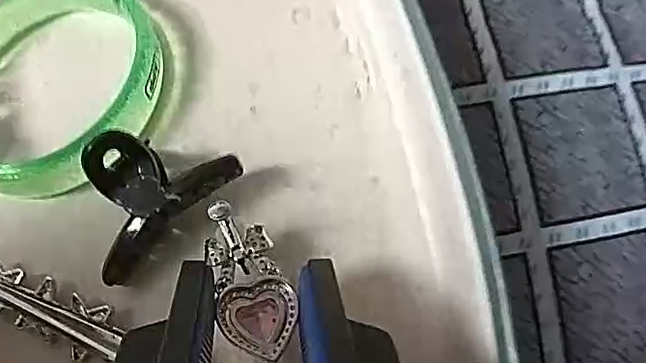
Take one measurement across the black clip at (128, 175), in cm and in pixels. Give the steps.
Physical size ≈ 2.7 cm
Endpoints: (94, 138), (172, 222)
Size in pixels = √((172 − 94)² + (222 − 138)²) = 115 px
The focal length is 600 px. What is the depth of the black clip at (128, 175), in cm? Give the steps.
Distance from the camera = focal length × physical size / size in pixels = 600 × 2.7 / 115 = 14.1 cm
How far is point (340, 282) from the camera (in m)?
0.14
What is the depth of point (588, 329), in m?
0.12
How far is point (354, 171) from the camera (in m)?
0.15
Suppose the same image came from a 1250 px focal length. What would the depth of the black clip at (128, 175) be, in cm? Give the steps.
Distance from the camera = focal length × physical size / size in pixels = 1250 × 2.7 / 115 = 29.3 cm
